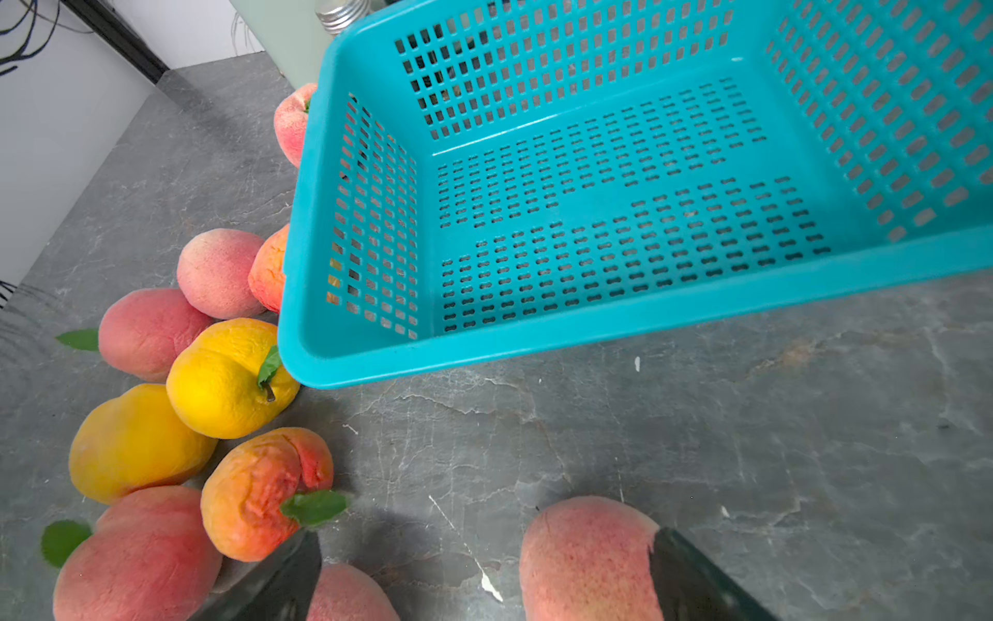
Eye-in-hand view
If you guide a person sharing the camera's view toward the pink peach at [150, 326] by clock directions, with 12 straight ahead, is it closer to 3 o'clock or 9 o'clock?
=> 9 o'clock
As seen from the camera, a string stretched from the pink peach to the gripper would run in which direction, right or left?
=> right
